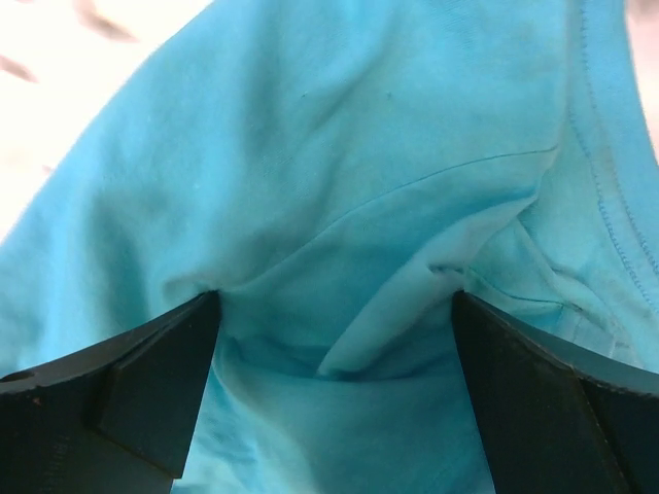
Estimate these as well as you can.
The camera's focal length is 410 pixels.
How far do the arm's fingertips sit from the teal cloth at (340, 164)? In millimeters, please.
Answer: 51 mm
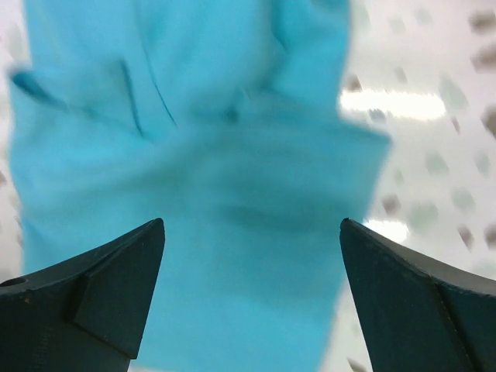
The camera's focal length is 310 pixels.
How far do the arm's fingertips sit from the teal cloth at (184, 112)? In millimeters, please.
Answer: 92 mm
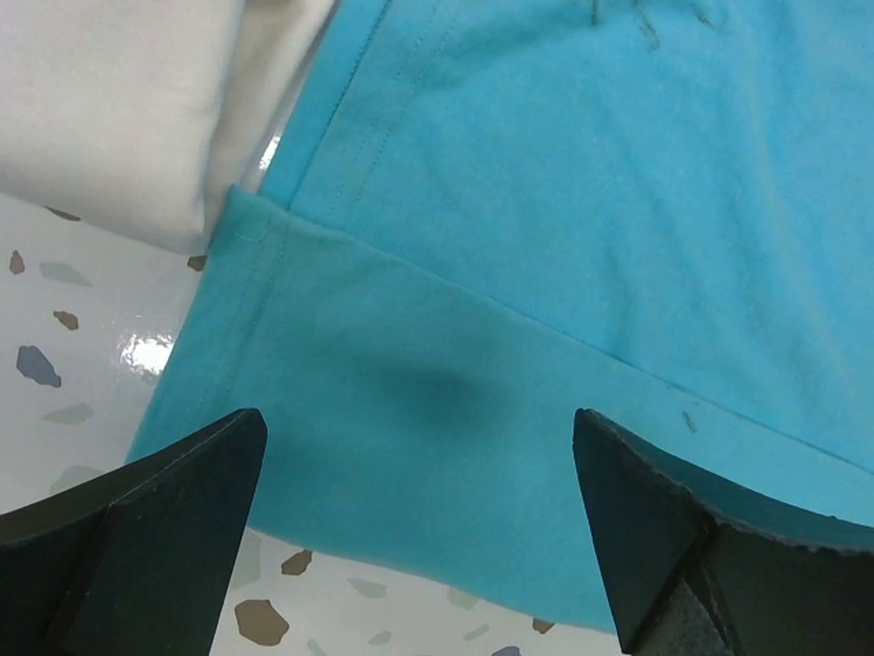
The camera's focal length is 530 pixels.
How far do the arm's fingertips sit from the teal fabric at (529, 212)? In millimeters, please.
Answer: 86 mm
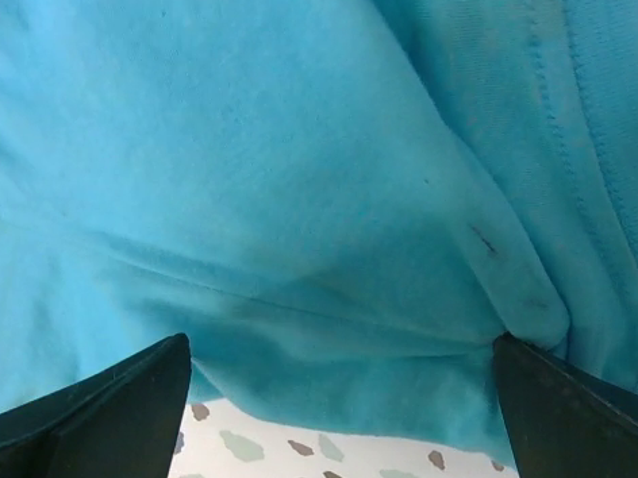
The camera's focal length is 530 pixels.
How far do the arm's fingertips sit from the teal cloth at (346, 168)? In millimeters, please.
Answer: 50 mm
